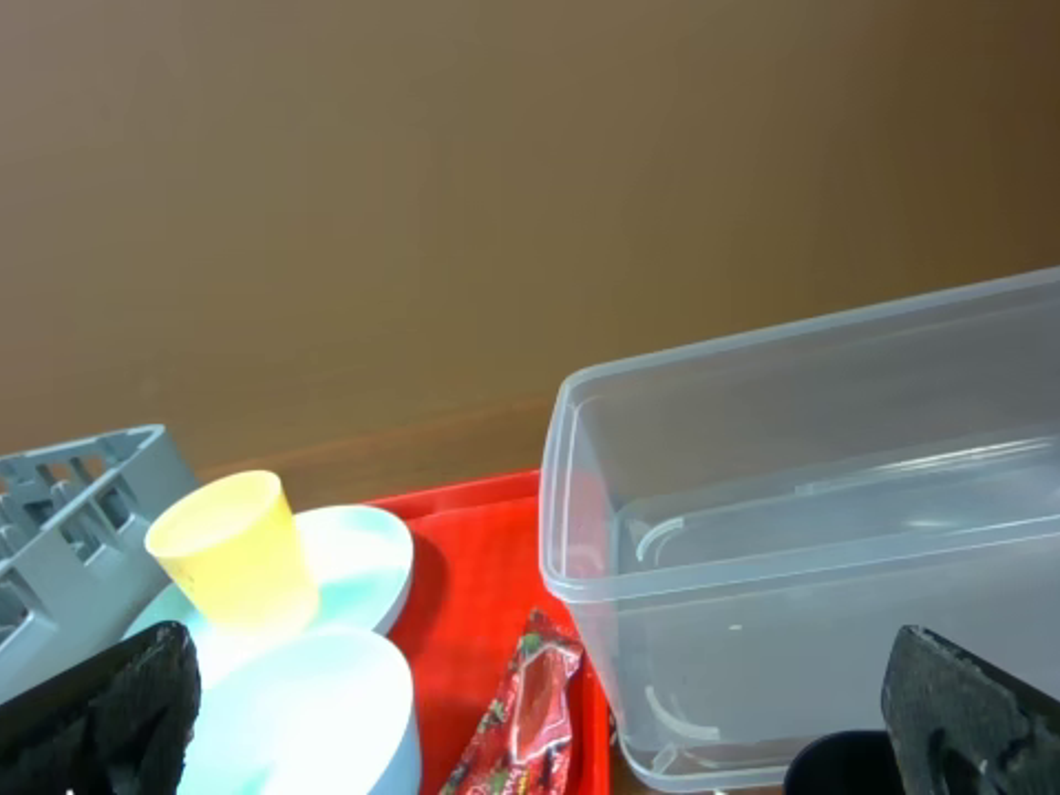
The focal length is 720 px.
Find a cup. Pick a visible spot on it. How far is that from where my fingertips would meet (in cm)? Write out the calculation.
Where the fingertips would meet: at (539, 658), depth ≈ 9.5 cm
Cup: at (221, 542), depth ≈ 36.3 cm
Forward = object depth - fingertip depth = 36.3 - 9.5 = 26.8 cm
Right of the fingertips ≈ -16.2 cm
Down from the fingertips ≈ 4.0 cm
Distance = √(forward² + right² + down²) = √(26.8² + (-16.2)² + 4.0²) = 31.6 cm
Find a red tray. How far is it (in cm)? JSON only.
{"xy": [475, 584], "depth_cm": 41.8}
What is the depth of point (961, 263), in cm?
56.4
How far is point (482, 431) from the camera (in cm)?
60.1
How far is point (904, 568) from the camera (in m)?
0.223
